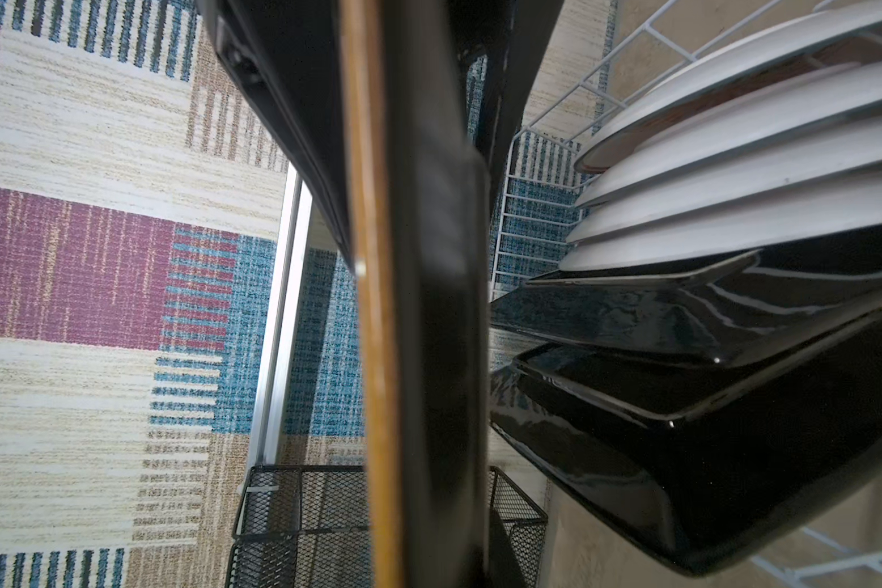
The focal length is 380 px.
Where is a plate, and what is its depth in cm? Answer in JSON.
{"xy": [851, 202], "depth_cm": 13.8}
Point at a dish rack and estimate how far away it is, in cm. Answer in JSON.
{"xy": [534, 220], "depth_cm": 53.5}
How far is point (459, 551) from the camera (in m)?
0.06
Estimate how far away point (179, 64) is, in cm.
41.6
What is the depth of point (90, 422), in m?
0.40
